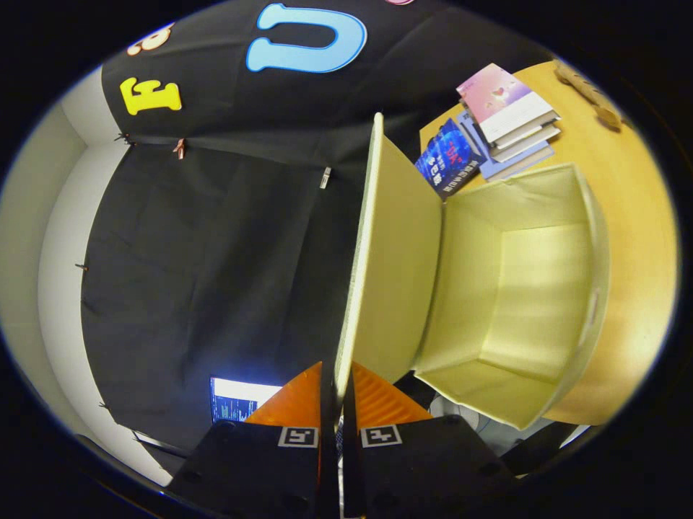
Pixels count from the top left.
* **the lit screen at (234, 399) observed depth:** 65.8 centimetres
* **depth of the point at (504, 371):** 27.0 centimetres
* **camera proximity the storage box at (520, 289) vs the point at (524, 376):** The point at (524, 376)
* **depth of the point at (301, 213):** 97.4 centimetres
